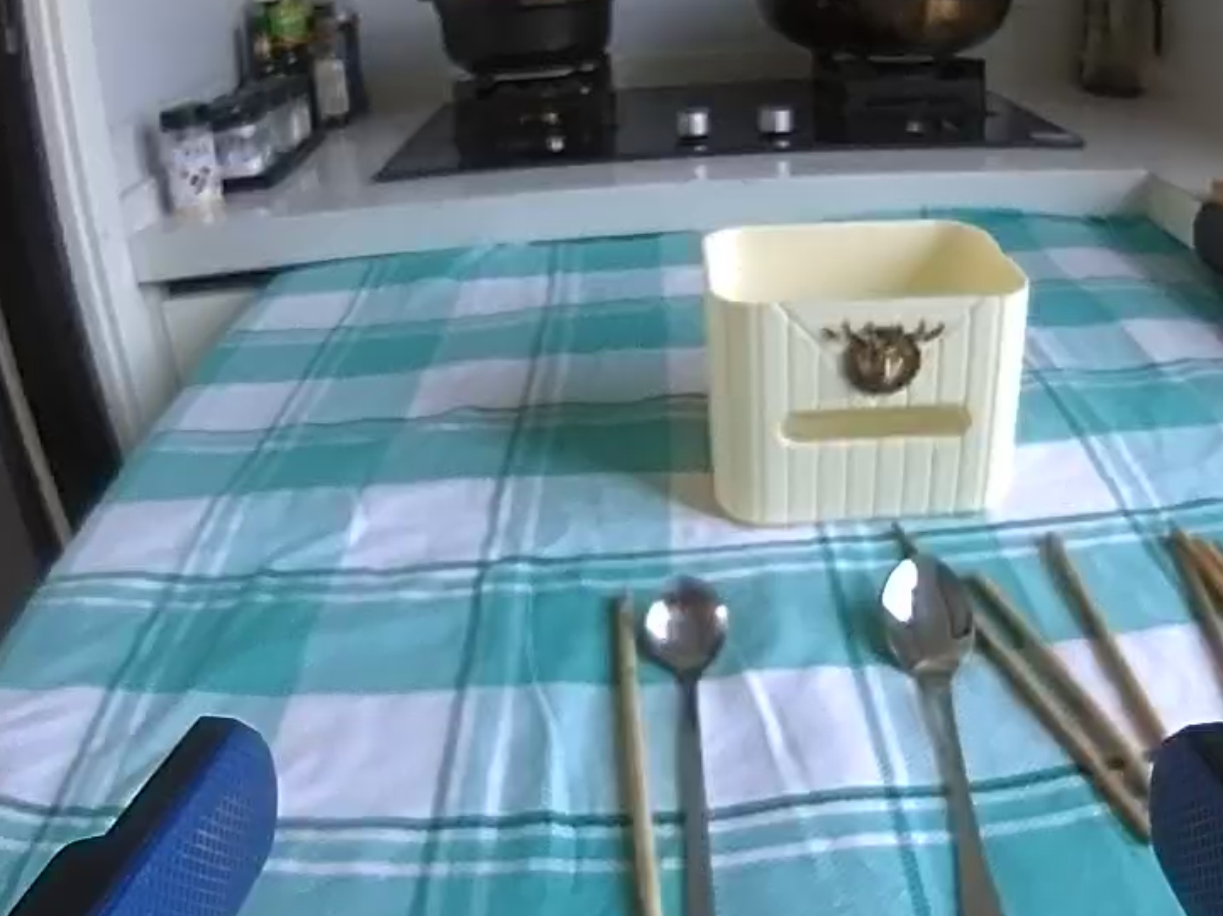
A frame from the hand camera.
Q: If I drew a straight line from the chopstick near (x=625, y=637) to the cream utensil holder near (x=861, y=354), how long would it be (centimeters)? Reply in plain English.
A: I'd say 17.5 cm.
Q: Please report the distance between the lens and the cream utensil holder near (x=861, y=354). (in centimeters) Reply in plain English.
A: About 50.2 cm from the camera.
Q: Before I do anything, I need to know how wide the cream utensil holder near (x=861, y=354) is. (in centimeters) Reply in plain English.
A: 15.7 cm wide.
